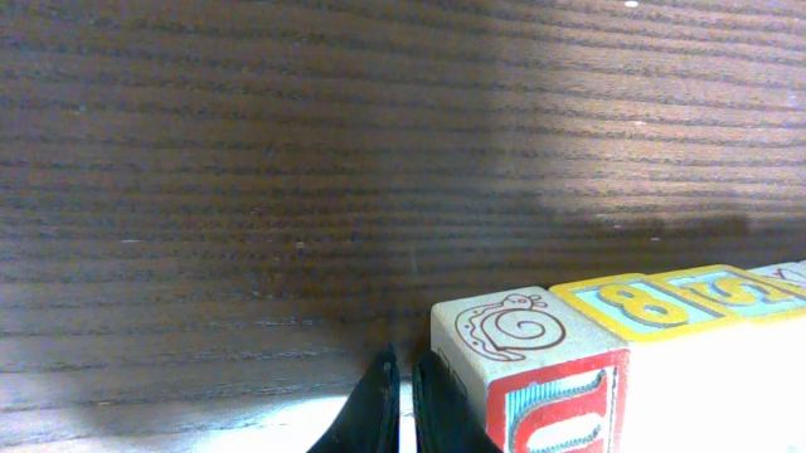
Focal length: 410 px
Operator: To get the tool pointing straight at the yellow-bordered block at 650,312, which way do I go and by how much?
A. right: 5.4 cm, up: 1.7 cm
B. left: 5.4 cm, up: 1.7 cm
Robot: A.
